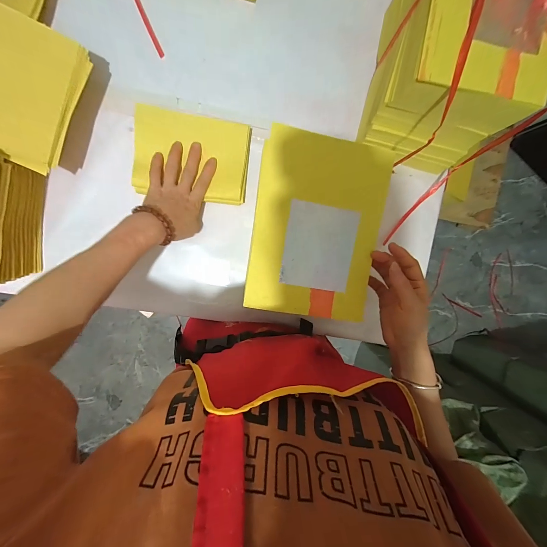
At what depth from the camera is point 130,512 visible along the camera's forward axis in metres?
0.14

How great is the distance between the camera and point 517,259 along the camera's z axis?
1483 mm

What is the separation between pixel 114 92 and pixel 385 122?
409 millimetres

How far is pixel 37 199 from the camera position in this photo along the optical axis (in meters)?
0.39

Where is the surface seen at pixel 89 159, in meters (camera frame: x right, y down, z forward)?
(-0.283, -0.174, 0.405)

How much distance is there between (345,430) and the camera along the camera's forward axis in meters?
0.20

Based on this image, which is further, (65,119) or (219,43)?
(219,43)

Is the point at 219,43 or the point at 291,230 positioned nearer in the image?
the point at 291,230

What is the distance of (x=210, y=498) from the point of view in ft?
0.46

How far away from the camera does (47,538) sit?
13.0 centimetres

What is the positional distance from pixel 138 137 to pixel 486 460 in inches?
44.46

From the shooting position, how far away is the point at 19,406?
0.599 ft

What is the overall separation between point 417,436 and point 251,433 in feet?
0.53

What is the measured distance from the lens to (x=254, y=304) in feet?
1.10

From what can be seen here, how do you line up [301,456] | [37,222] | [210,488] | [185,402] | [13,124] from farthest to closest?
[37,222] → [13,124] → [185,402] → [301,456] → [210,488]

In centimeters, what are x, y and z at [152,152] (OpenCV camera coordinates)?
(-17.8, -17.7, 38.7)

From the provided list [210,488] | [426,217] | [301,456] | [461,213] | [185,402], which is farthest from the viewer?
[461,213]

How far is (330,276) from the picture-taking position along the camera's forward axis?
1.146 feet

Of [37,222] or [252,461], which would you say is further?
[37,222]

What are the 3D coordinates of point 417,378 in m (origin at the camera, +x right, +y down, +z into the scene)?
(0.177, 0.129, 0.325)

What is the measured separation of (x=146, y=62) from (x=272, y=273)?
0.39 metres

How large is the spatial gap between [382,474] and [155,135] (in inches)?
18.23

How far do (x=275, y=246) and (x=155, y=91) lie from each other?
1.075ft
